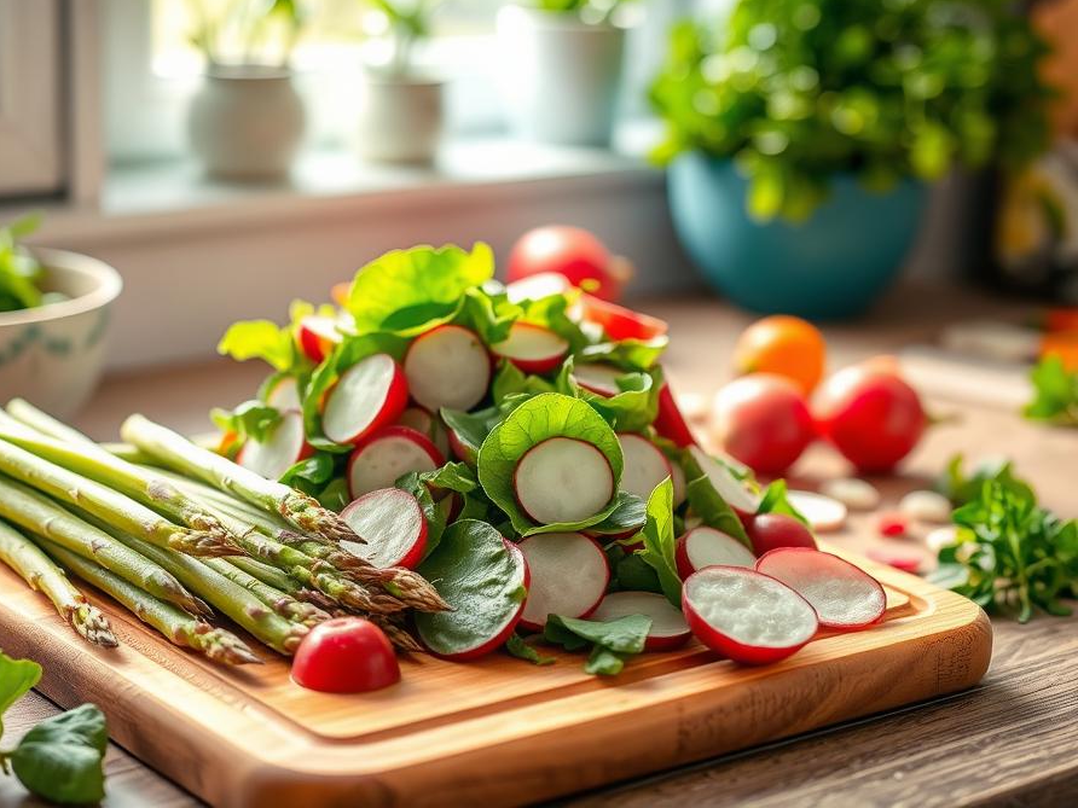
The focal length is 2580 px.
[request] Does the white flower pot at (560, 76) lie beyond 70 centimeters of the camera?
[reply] yes
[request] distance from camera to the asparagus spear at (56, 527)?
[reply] 100 centimeters
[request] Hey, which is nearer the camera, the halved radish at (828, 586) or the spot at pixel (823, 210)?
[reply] the halved radish at (828, 586)
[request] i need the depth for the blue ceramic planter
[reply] 154 centimeters
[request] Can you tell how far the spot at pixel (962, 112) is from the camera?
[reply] 150 centimeters
